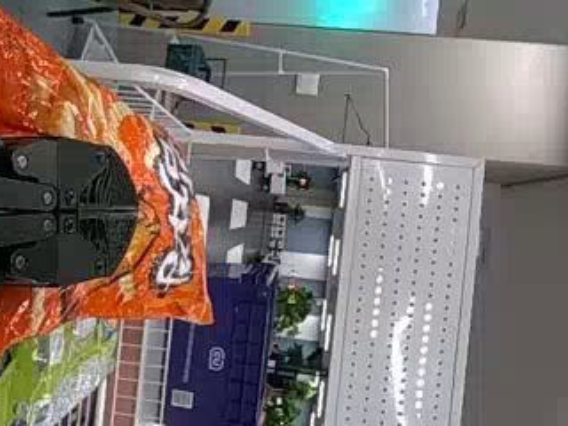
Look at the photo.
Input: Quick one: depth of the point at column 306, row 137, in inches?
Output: 19.9 in
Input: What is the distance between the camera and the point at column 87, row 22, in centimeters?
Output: 199.0 cm
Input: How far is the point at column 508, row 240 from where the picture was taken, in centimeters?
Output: 276.9 cm
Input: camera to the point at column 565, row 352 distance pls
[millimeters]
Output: 2113 mm
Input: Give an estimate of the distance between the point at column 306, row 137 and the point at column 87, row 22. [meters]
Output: 2.056 m
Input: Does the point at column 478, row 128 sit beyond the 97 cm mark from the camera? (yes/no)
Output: Yes
